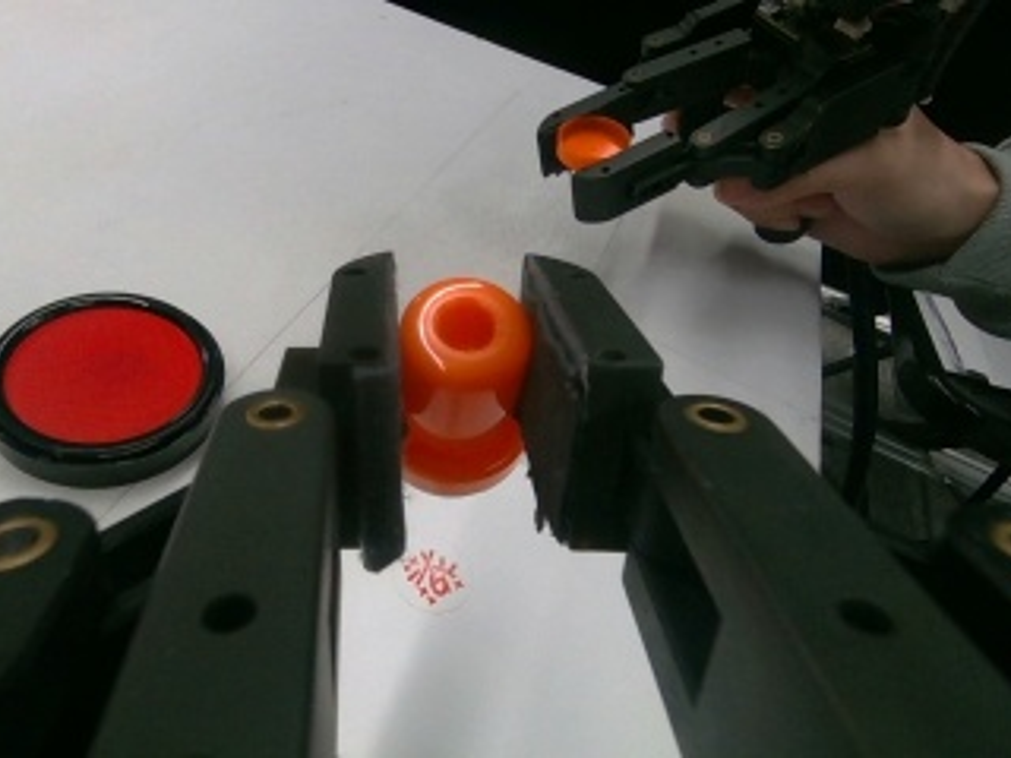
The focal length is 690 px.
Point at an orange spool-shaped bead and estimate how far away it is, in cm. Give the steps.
Position in the image: (462, 320)
Opposite edges: (466, 279), (466, 494)
Size in pixels = 494 − 279 = 215 px
Actual size ≈ 3.2 cm
Distance = focal length × actual size ÷ size in pixels = 690 × 3.2 ÷ 215 = 10.3 cm
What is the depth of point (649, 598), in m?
0.077
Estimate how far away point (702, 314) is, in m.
0.313
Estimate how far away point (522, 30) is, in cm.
54.5
